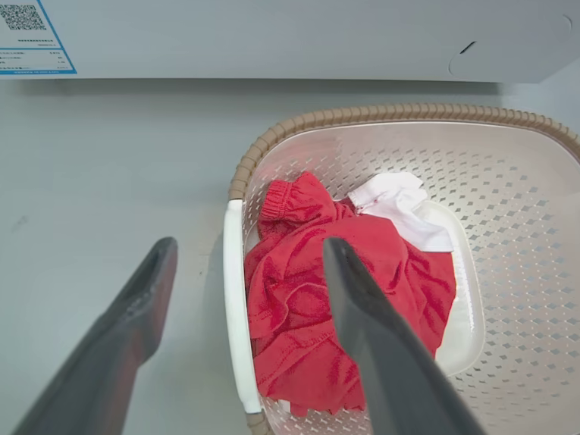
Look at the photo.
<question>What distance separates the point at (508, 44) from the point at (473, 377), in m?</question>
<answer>It's about 0.317 m.</answer>
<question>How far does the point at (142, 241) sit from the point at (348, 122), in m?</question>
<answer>Approximately 0.207 m.</answer>
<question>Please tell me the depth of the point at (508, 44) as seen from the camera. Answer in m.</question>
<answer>Its depth is about 0.380 m.</answer>
